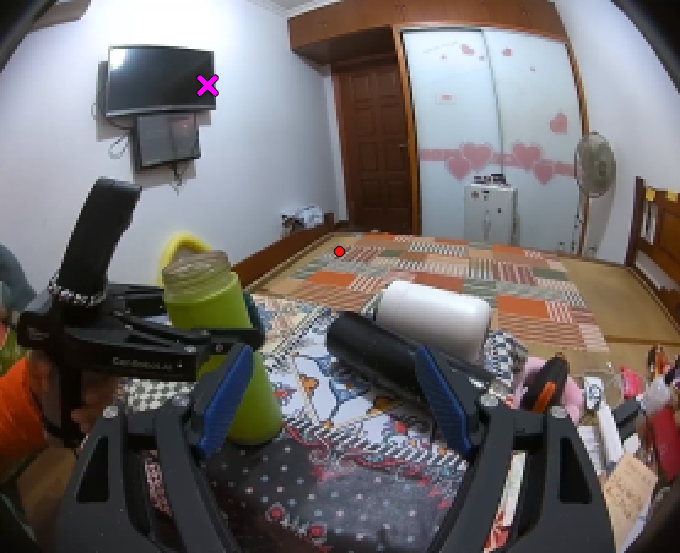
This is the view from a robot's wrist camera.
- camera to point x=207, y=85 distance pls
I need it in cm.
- 111.8 cm
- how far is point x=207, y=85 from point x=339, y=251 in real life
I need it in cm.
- 130.6 cm
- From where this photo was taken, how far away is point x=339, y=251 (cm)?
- 128.0 cm
